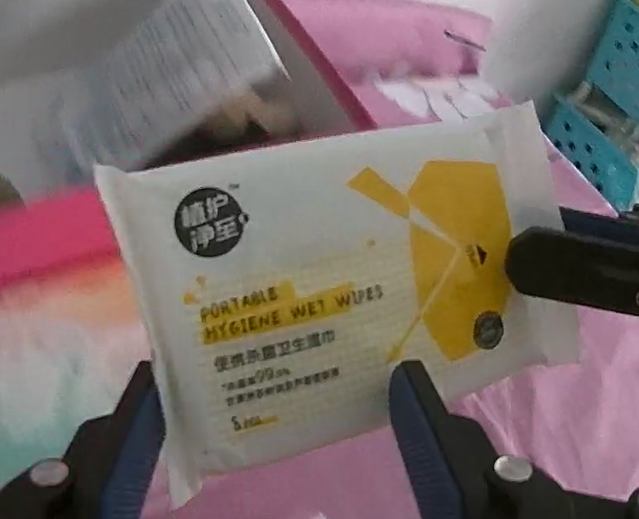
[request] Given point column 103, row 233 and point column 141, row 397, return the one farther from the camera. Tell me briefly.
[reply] Point column 103, row 233 is farther.
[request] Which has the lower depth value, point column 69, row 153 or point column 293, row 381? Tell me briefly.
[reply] Should be point column 293, row 381.
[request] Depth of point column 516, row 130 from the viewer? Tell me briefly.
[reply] Roughly 138 mm from the viewpoint.
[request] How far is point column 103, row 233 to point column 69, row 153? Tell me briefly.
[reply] roughly 88 mm
